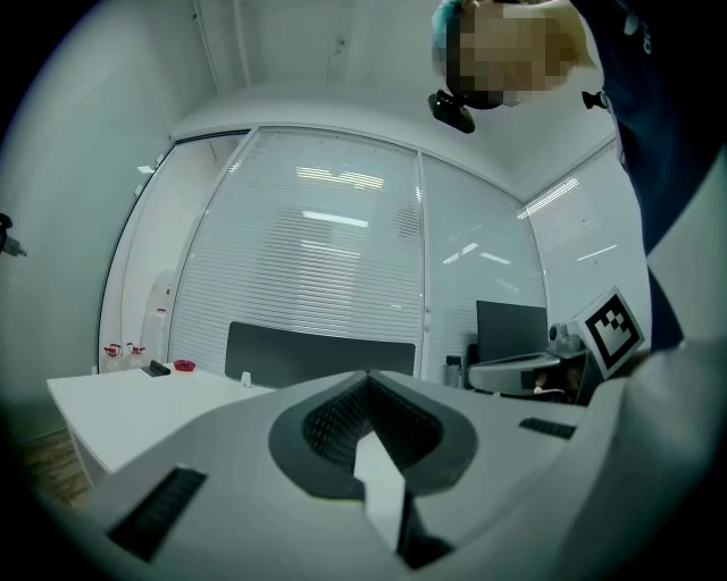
Weighing point (335, 213) against point (399, 398) for camera distance, the nearer is point (399, 398).
distance from point (490, 222) to point (335, 213) is roughly 118 cm
Judging by eye, point (501, 212) is 120 cm from the camera.
The distance from point (343, 249) to point (314, 257) is 15 cm.
The image puts point (343, 249) at a depth of 83 cm.
Comparing point (490, 222) and point (314, 257), the more distant object is point (490, 222).
From where the picture was taken, point (280, 175) is about 86 cm away.
